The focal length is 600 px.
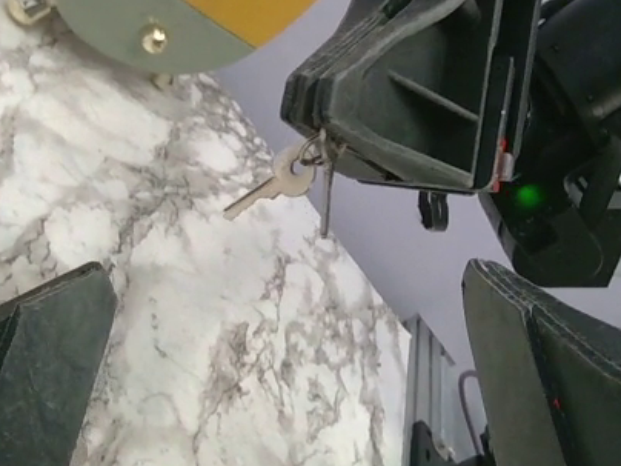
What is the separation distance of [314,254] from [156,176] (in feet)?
0.779

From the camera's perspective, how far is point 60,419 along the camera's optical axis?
4.76 inches

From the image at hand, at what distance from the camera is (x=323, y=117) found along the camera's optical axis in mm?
149

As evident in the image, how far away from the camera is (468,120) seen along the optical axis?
8.07 inches

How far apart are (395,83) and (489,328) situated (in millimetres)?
83

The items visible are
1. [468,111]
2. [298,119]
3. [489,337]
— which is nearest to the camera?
[489,337]

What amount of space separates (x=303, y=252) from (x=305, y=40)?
25.7 cm

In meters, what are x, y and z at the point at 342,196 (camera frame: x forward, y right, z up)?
(0.777, 0.041, 0.048)

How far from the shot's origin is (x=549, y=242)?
320 mm

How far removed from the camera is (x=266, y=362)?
0.472 metres

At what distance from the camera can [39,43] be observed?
442mm

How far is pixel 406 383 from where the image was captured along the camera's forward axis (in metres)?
0.688

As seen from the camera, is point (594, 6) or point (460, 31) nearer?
point (460, 31)

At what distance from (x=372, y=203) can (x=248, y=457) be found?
44.0 cm

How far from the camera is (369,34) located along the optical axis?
175mm

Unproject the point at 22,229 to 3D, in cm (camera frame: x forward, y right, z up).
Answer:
(33.4, -16.0, 0.2)

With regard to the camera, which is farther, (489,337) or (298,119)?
(298,119)

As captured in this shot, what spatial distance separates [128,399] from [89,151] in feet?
0.600

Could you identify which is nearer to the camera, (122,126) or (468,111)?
(468,111)

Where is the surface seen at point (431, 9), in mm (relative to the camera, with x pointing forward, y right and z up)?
(184, 38, 70)

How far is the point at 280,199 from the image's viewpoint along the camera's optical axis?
2.217 feet

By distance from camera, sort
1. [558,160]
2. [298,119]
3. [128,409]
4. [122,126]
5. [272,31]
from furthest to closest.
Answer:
1. [272,31]
2. [122,126]
3. [128,409]
4. [558,160]
5. [298,119]

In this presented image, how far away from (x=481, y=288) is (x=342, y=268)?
0.585m
